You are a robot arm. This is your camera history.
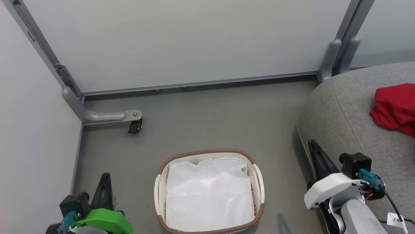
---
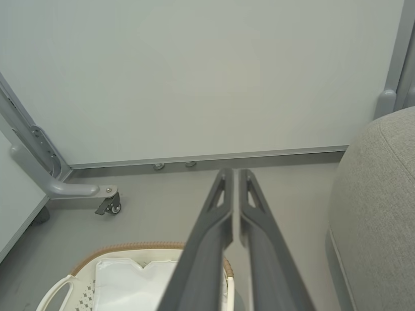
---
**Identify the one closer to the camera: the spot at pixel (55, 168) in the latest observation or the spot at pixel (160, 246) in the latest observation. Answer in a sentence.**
For the spot at pixel (55, 168) in the latest observation versus the spot at pixel (160, 246) in the latest observation, closer to the camera is the spot at pixel (160, 246) in the latest observation.

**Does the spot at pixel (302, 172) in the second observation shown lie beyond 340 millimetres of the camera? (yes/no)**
Yes

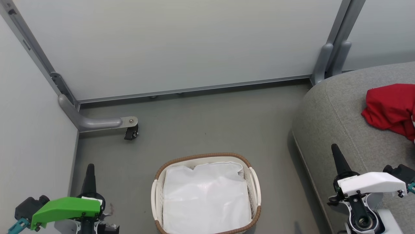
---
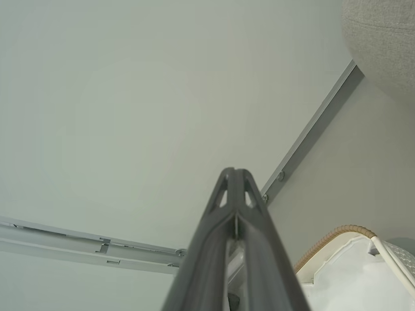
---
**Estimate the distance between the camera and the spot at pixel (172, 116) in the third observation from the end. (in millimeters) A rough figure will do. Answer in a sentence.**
From the lens, the spot at pixel (172, 116) in the third observation from the end is about 670 millimetres away.

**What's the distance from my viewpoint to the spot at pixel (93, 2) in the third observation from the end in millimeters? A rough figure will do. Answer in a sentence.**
From where the picture was taken, the spot at pixel (93, 2) in the third observation from the end is about 517 millimetres away.

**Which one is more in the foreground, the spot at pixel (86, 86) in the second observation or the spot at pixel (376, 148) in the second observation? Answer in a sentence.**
Comparing the spot at pixel (86, 86) in the second observation with the spot at pixel (376, 148) in the second observation, the nearer to the camera is the spot at pixel (376, 148) in the second observation.

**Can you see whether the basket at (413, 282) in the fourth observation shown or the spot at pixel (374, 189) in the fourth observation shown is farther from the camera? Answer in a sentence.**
Of the basket at (413, 282) in the fourth observation shown and the spot at pixel (374, 189) in the fourth observation shown, the camera is farther from the spot at pixel (374, 189) in the fourth observation shown.

